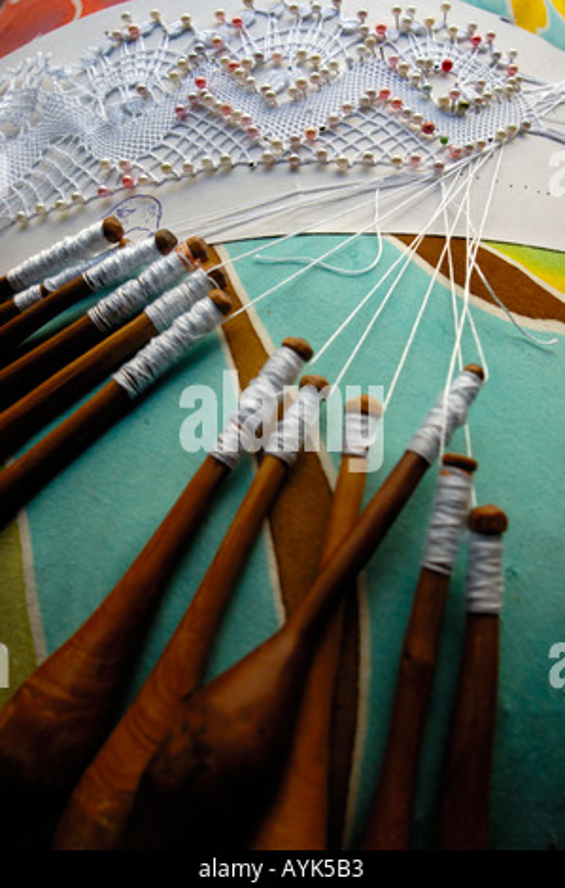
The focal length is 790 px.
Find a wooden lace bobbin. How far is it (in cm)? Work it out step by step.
Location: (172, 667)
Endpoints: (78, 849), (324, 380)
Span in the image = √((324 − 78)² + (849 − 380)²) = 530 px
Actual span ≈ 9.9 cm
Depth = focal length × actual span / span in the image = 790 × 9.9 / 530 = 14.8 cm
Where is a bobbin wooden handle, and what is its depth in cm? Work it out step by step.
Location: (252, 707)
Endpoints: (161, 847), (418, 458)
Span in the image = √((418 − 161)² + (847 − 458)²) = 466 px
Actual span ≈ 8.1 cm
Depth = focal length × actual span / span in the image = 790 × 8.1 / 466 = 13.7 cm
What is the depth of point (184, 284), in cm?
21.2
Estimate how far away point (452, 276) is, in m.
0.225
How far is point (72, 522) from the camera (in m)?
0.187
